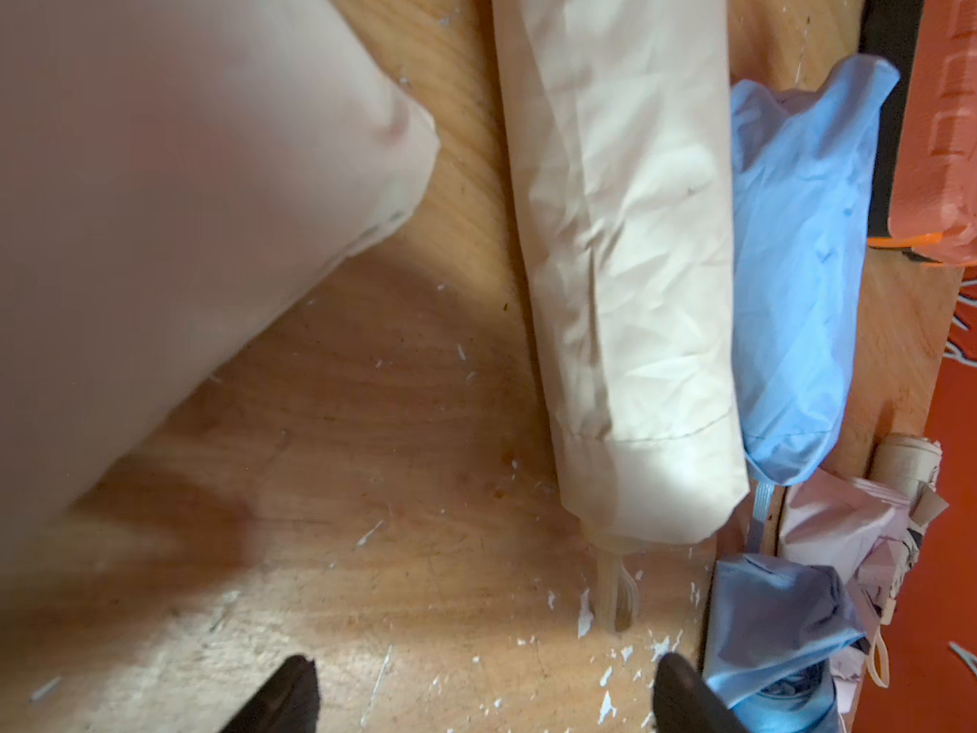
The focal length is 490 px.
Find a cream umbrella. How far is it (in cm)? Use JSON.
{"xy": [622, 247], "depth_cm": 11.1}
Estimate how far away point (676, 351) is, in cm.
12.0
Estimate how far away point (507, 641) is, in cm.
17.0
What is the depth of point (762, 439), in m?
0.23
